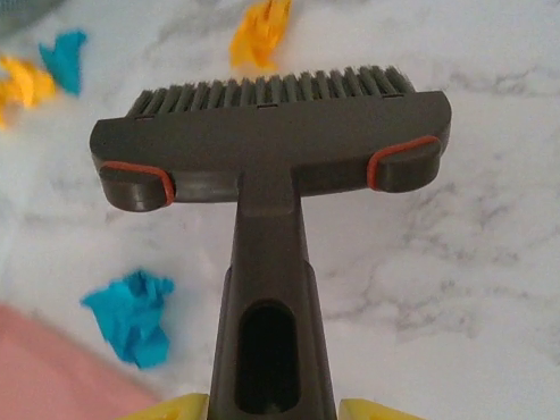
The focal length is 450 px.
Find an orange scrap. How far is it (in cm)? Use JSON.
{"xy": [259, 33], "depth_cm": 29.1}
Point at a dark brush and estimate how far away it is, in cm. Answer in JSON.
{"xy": [270, 140], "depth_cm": 16.0}
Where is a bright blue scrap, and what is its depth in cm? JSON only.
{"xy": [132, 318], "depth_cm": 25.7}
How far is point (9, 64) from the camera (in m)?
0.30
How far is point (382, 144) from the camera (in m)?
0.15
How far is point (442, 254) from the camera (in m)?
0.27
